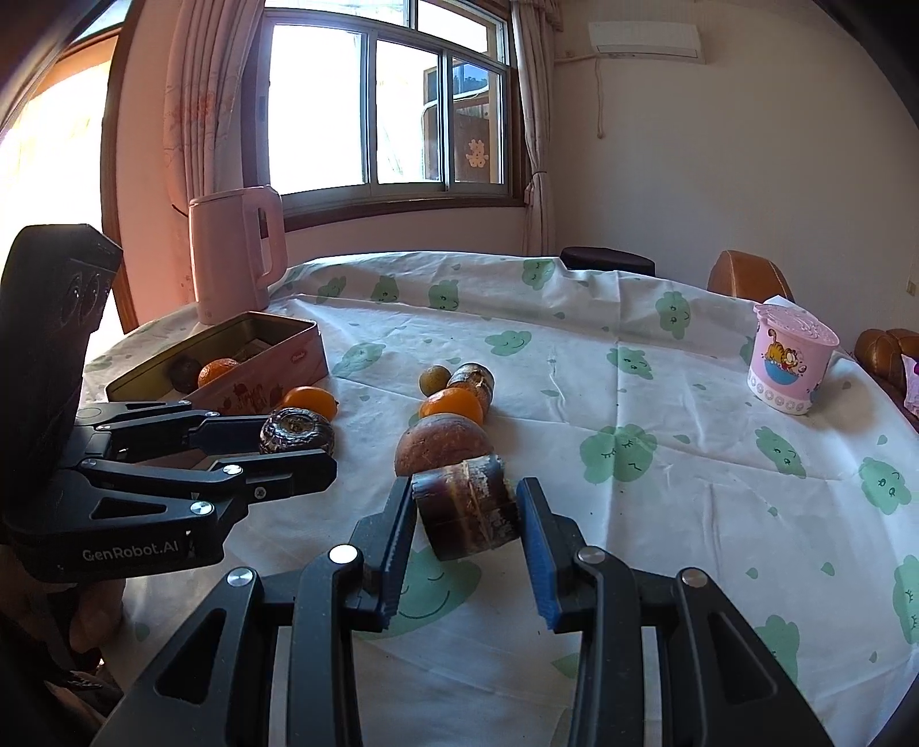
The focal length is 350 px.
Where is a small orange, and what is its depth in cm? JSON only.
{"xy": [454, 400], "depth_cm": 21.2}
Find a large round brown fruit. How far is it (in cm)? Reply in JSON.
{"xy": [445, 439], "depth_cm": 16.1}
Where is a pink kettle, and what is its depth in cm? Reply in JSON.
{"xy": [231, 276], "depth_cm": 44.6}
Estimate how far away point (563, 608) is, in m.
0.064
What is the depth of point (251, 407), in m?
0.240
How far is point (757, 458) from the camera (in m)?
0.190
